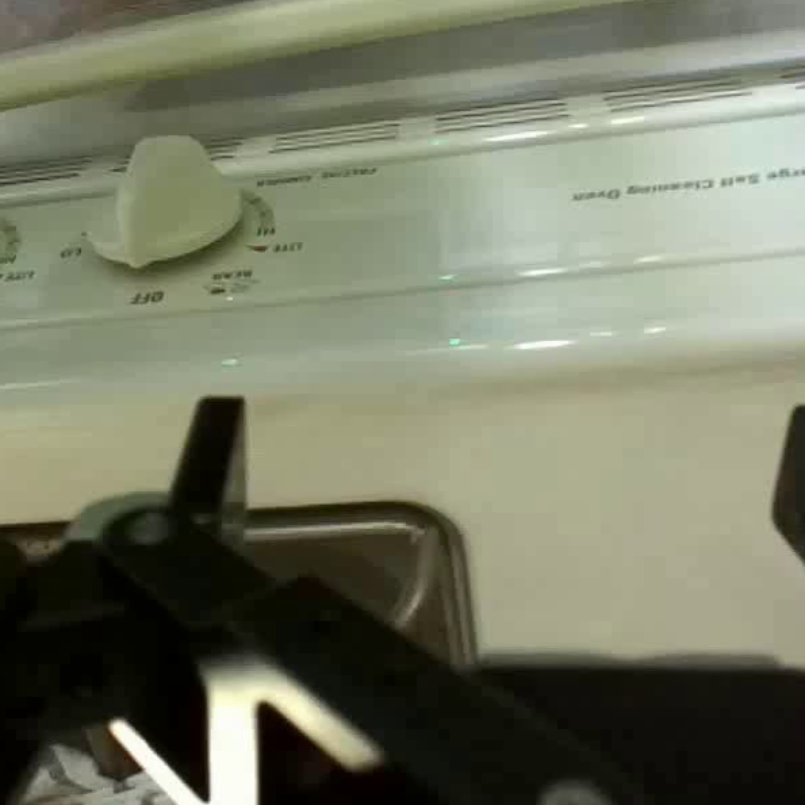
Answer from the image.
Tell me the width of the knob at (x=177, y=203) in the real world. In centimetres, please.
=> Something like 3.7 cm.
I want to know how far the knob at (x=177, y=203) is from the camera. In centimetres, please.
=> I'd say 31.6 cm.
